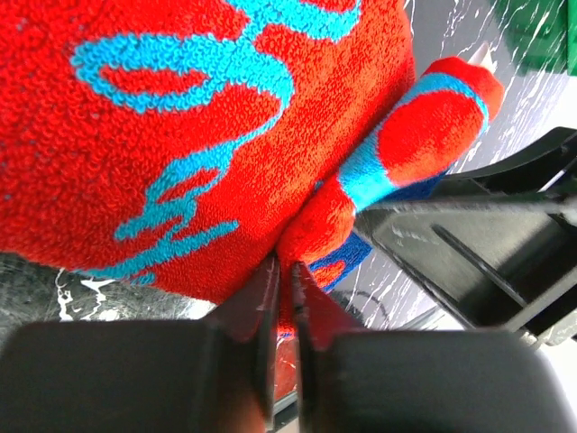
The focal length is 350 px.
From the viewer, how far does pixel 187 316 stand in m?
0.142

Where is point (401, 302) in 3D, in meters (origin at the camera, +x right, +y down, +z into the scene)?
(0.132, 0.098, 0.414)

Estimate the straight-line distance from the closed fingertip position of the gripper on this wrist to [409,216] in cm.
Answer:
5.8

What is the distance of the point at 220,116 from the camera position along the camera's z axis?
86 millimetres

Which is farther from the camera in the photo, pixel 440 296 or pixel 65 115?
pixel 440 296

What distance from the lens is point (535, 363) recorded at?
1.26 inches

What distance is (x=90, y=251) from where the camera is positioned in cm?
8.1

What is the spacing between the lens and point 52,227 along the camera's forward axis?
7.2 cm

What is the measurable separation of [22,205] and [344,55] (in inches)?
3.68

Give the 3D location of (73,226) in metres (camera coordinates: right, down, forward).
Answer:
(-0.046, 0.002, 0.075)

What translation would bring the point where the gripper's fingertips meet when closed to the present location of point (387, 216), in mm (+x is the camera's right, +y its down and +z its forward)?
(44, -21, 3)

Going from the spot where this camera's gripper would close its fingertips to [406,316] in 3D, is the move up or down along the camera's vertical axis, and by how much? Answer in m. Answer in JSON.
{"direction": "down", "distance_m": 0.109}

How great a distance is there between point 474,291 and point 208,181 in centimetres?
12.9

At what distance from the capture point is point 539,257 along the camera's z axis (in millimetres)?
149

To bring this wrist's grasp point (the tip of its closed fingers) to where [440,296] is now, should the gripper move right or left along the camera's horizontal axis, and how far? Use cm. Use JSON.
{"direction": "right", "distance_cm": 6.9}

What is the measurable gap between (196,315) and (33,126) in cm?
5.0

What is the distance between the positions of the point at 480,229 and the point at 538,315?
0.044 meters

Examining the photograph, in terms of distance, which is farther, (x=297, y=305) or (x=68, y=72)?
(x=297, y=305)

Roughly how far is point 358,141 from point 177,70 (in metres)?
0.083

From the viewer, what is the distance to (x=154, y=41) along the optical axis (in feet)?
0.219

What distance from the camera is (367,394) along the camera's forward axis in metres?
0.038

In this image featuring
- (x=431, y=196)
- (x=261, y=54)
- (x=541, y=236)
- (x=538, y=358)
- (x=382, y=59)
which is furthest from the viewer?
(x=431, y=196)

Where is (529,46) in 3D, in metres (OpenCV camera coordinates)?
(0.225, -0.163, 0.327)

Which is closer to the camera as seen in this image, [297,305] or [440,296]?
[297,305]

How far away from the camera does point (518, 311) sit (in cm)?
14.3

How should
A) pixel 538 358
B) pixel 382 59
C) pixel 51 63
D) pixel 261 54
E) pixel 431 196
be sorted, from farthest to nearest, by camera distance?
pixel 431 196 > pixel 382 59 > pixel 261 54 > pixel 51 63 > pixel 538 358
